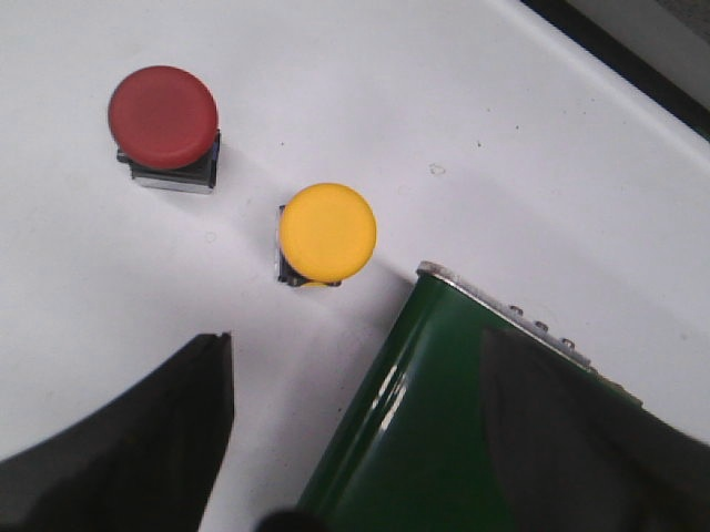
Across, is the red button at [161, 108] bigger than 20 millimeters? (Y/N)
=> Y
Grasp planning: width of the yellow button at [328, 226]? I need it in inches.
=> Somewhere near 1.5 inches.
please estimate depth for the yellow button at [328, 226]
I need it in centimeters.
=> Roughly 21.0 centimeters.
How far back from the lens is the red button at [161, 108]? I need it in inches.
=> Estimated at 7.9 inches.
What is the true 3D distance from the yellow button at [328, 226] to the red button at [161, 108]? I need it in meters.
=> 0.075 meters or so.
